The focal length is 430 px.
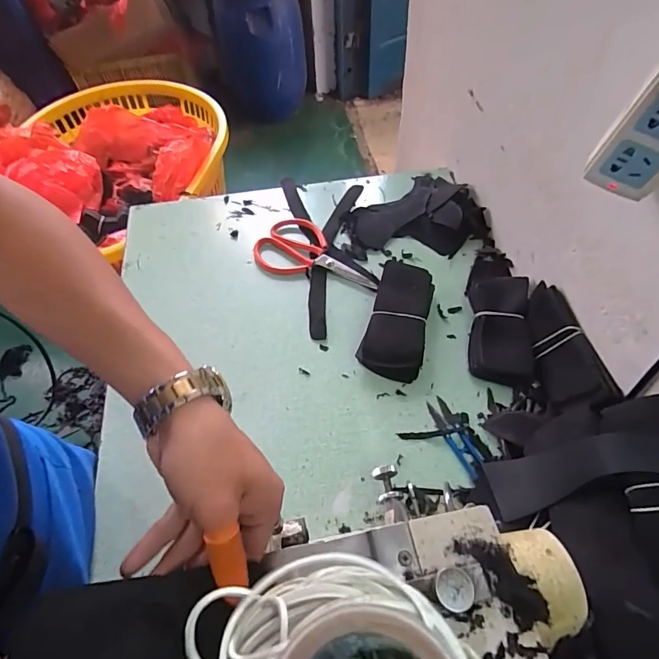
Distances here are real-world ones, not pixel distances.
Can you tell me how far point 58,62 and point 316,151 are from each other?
3.503ft

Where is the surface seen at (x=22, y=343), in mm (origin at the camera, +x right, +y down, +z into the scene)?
(-987, 45, 1376)

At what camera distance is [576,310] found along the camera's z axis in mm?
476

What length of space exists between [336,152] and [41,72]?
119.9cm

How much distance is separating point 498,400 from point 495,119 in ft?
4.47

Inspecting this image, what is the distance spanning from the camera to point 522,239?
0.57 meters

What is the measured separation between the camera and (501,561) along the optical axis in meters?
0.28

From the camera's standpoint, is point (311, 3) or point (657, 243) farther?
point (311, 3)

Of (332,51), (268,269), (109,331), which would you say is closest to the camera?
(109,331)

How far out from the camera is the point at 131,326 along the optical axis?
28.0 centimetres

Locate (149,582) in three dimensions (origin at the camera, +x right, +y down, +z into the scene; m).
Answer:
(-0.105, 0.148, 0.251)

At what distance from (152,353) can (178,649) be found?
0.556 ft

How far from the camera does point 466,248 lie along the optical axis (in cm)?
63.1

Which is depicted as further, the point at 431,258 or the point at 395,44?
the point at 395,44

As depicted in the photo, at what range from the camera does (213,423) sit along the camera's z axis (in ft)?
0.87

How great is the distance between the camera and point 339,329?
554mm

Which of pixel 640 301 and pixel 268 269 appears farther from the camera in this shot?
pixel 268 269

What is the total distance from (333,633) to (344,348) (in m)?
0.45

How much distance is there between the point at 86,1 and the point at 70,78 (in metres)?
0.29

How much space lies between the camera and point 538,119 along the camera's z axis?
1371 mm

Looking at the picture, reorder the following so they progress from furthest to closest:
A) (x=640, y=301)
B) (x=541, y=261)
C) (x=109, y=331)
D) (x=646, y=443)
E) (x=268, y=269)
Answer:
(x=268, y=269) > (x=541, y=261) > (x=640, y=301) > (x=646, y=443) > (x=109, y=331)

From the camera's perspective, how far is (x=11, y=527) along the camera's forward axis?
282 mm

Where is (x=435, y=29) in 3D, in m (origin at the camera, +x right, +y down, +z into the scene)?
(0.301, -0.850, 1.214)
